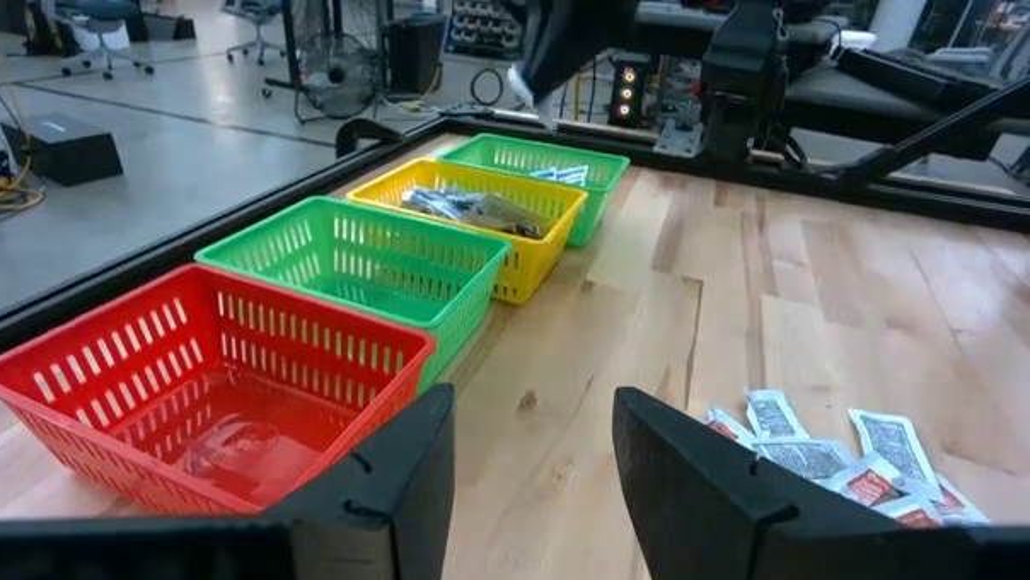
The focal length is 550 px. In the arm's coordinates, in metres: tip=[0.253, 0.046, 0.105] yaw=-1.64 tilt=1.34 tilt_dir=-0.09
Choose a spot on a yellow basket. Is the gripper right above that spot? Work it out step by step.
Yellow basket: pixel (509, 185)
Spot straight below the gripper: below the image
Error right in the image ≈ 0.013 m
Error up in the image ≈ 0.400 m
Image right, in the arm's axes = (cos(yaw), sin(yaw)) = (cos(-1.64), sin(-1.64)) = (-0.069, -0.998)
Image up, in the arm's axes = (-sin(yaw), cos(yaw)) = (0.998, -0.069)
Move = error right × image right + error up × image up = 0.013 × (-0.069, -0.998) + 0.400 × (0.998, -0.069) = (0.398, -0.041) m
Goal = tip + move = (0.253, 0.046) + (0.398, -0.041) = (0.651, 0.005) m
Length of the move = √(0.398² + (-0.041)²) = 0.400 m
Lined up (within 0.02 m)? 0.400 ≥ 0.02, so no
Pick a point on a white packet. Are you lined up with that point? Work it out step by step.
White packet: pixel (769, 415)
Spot straight below the gripper: below the image
Error right in the image ≈ 0.164 m
Error up in the image ≈ 0.158 m
Image right, in the arm's axes = (cos(yaw), sin(yaw)) = (cos(-1.64), sin(-1.64)) = (-0.069, -0.998)
Image up, in the arm's axes = (-sin(yaw), cos(yaw)) = (0.998, -0.069)
Move = error right × image right + error up × image up = 0.164 × (-0.069, -0.998) + 0.158 × (0.998, -0.069) = (0.146, -0.175) m
Goal = tip + move = (0.253, 0.046) + (0.146, -0.175) = (0.399, -0.129) m
Length of the move = √(0.146² + (-0.175)²) = 0.228 m
Lined up (within 0.02 m)? 0.228 ≥ 0.02, so no
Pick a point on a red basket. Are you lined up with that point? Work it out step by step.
Red basket: pixel (208, 389)
Spot straight below the gripper: below the image
Error right in the image ≈ -0.162 m
Error up in the image ≈ 0.156 m
Image right, in the arm's axes = (cos(yaw), sin(yaw)) = (cos(-1.64), sin(-1.64)) = (-0.069, -0.998)
Image up, in the arm's axes = (-sin(yaw), cos(yaw)) = (0.998, -0.069)
Move = error right × image right + error up × image up = -0.162 × (-0.069, -0.998) + 0.156 × (0.998, -0.069) = (0.167, 0.151) m
Goal = tip + move = (0.253, 0.046) + (0.167, 0.151) = (0.420, 0.197) m
Length of the move = √(0.167² + 0.151²) = 0.225 m
Lined up (within 0.02 m)? 0.225 ≥ 0.02, so no
